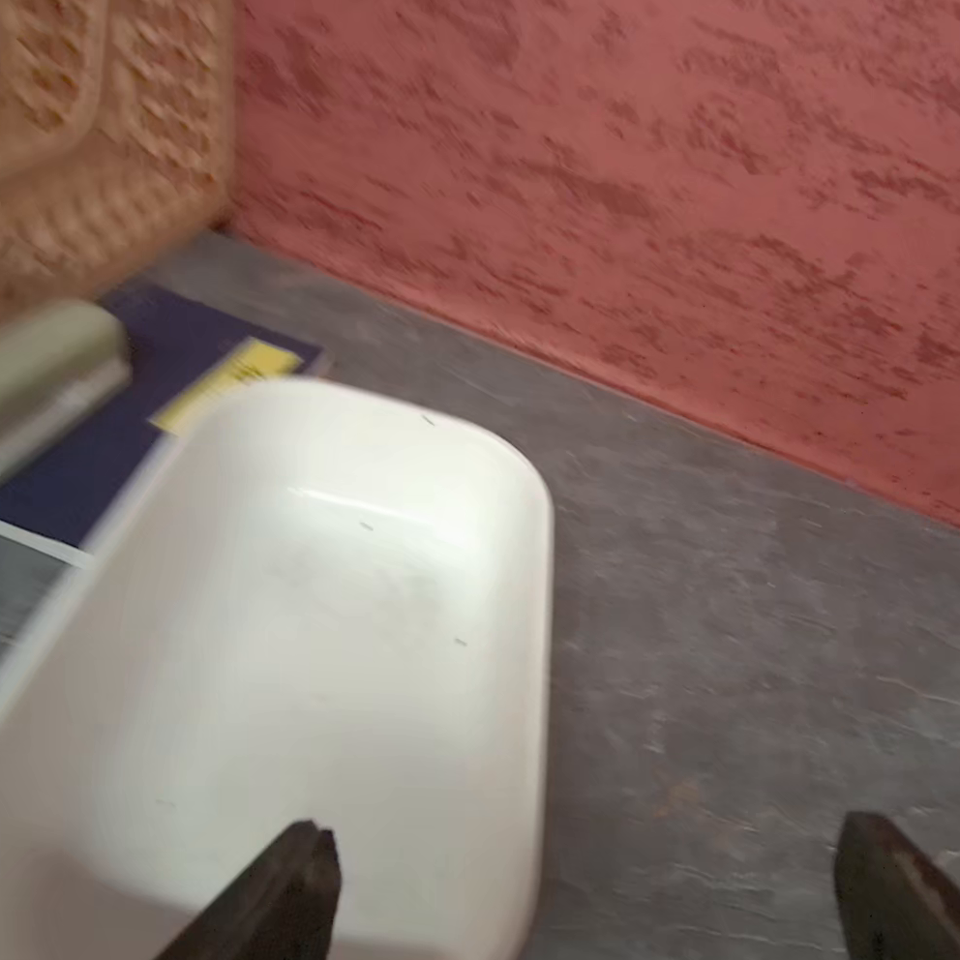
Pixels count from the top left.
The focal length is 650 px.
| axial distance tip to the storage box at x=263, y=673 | 15.6 cm |
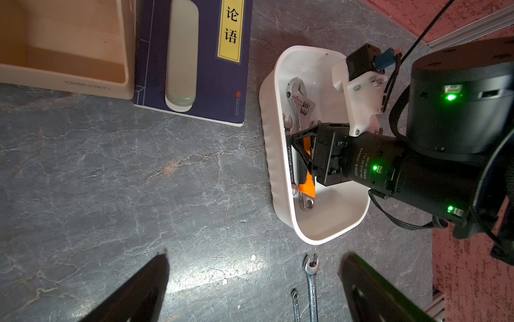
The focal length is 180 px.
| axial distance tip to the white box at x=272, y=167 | 16.6 cm |
